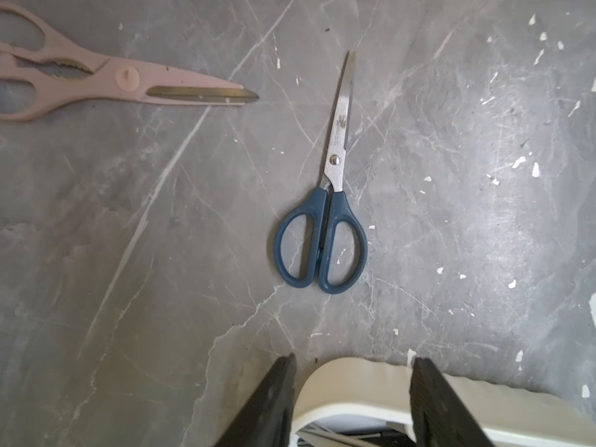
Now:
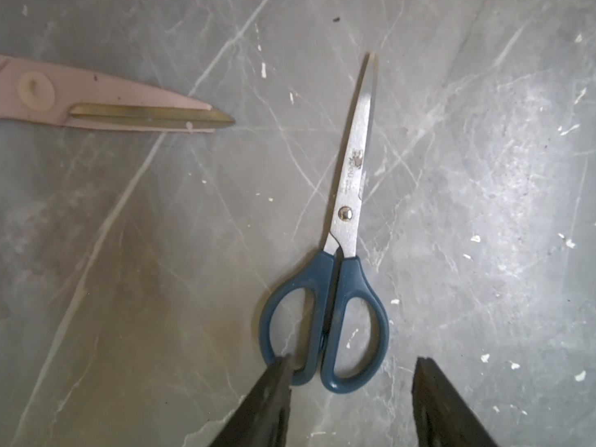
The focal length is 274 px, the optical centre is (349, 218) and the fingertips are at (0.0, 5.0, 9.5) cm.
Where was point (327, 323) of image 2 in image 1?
[322, 240]
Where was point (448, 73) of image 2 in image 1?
[402, 63]
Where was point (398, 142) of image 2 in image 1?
[371, 110]
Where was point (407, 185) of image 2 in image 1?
[377, 141]
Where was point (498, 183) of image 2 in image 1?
[441, 138]
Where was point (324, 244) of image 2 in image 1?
[319, 182]
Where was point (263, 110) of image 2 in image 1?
[278, 90]
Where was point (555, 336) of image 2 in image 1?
[491, 252]
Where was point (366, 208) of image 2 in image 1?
[349, 157]
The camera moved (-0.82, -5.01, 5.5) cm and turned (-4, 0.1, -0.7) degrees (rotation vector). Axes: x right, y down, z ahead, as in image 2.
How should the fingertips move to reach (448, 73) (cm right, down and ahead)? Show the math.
Same point in image 1: (402, 63)
Lens distortion: small
Corrected for the turn = (402, 63) rotated by (4, -0.1, 0.7) degrees = (406, 37)
Parallax in x = 406 - 448 = -42 px
Pixels from centre = 406 - 349 = 57 px
Depth = (focal length * move right - pixels from centre * move ahead) / parallax = (274 * (-0.82) - 57 * 5.5) / (-42) = (-224.68 - 313.5) / (-42) = -538.18 / (-42) = 12.8 cm
Right of the camera ≈ 4.6 cm
Down from the camera ≈ -6.3 cm
Offset = (right, down, depth) - fingertips = (4.6, -6.3, 12.8) - (0.0, 5.0, 9.5) = (4.6, -11.3, 3.3) cm
Would closing now pinch that exact spot? no
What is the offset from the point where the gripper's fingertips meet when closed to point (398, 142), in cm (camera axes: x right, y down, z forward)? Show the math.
Same point in image 1: (371, 110)
Lens distortion: small, but non-square pixels can throw off triangulation
Depth by eye ≈ 13.5 cm
Right of the camera ≈ 2.5 cm
Down from the camera ≈ -3.5 cm
Offset = (right, down, depth) - fingertips = (2.5, -3.5, 13.5) - (0.0, 5.0, 9.5) = (2.5, -8.5, 4.0) cm
Would closing now pinch that exact spot? no
